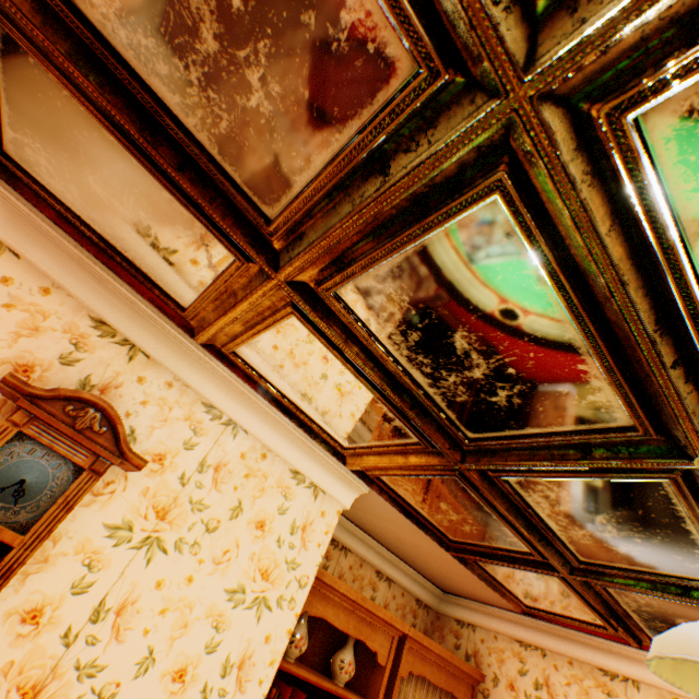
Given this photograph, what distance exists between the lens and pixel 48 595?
1639 millimetres

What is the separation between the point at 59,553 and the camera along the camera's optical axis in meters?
1.70

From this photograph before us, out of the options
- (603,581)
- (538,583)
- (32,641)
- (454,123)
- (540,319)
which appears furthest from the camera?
(538,583)

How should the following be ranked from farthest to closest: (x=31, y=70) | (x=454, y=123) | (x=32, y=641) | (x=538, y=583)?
(x=538, y=583) > (x=32, y=641) > (x=31, y=70) > (x=454, y=123)

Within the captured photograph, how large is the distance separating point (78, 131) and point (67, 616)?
2164mm

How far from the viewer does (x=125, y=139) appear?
128cm

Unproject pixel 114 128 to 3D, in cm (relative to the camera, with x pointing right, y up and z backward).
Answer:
(-85, 80, -126)

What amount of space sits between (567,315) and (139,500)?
2260mm

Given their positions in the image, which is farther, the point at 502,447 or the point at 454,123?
the point at 502,447

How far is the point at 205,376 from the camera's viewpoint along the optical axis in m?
2.32

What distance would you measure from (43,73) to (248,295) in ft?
3.38

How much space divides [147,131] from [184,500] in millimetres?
1911

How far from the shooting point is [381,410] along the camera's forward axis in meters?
1.97

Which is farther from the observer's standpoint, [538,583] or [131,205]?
[538,583]

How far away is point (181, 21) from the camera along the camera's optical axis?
942 millimetres

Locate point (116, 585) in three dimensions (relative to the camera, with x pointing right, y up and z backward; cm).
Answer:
(-120, -122, -180)

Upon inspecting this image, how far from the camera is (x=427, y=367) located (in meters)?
1.55

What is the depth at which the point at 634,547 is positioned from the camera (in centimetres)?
195

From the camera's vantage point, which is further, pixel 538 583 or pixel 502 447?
pixel 538 583

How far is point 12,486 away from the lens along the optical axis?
1435 mm

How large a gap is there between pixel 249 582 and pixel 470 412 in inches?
70.5

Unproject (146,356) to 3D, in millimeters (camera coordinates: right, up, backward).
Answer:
(-1254, -44, -2164)

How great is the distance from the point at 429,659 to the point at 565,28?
4.59 metres
